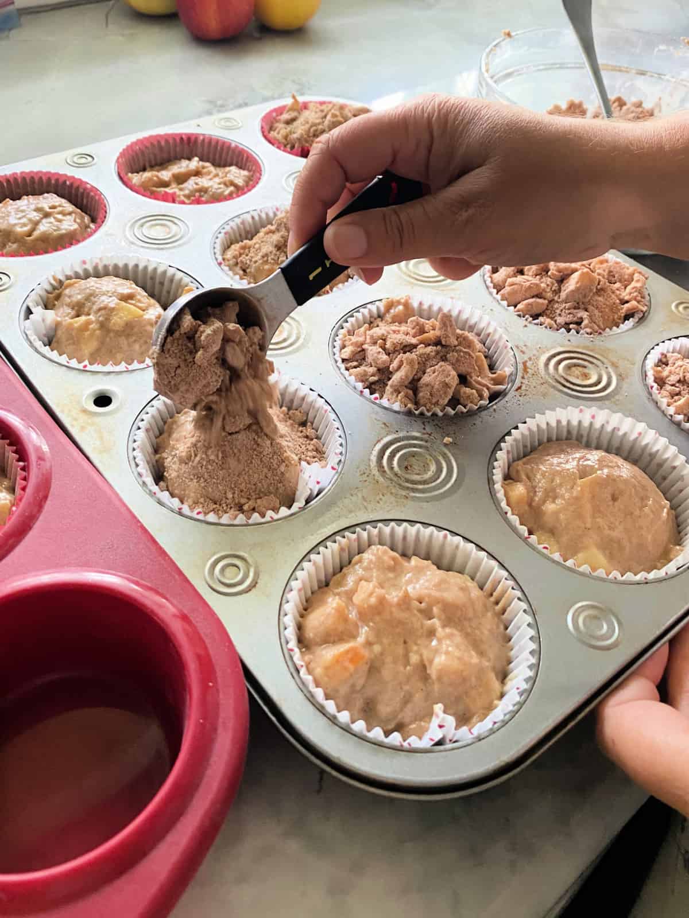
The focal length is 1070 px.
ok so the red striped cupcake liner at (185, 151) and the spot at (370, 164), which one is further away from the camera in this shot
Probably the red striped cupcake liner at (185, 151).

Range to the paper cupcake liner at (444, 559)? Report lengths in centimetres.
Somewhere near 32.6 centimetres.

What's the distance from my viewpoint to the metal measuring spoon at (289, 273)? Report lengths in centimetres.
Its depth is about 32.1 centimetres.

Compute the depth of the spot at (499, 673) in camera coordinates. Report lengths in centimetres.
Looks like 30.3 centimetres.

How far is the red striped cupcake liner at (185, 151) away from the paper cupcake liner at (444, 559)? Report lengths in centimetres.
Somewhere around 24.2 centimetres.

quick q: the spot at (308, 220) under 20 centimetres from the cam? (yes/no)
no

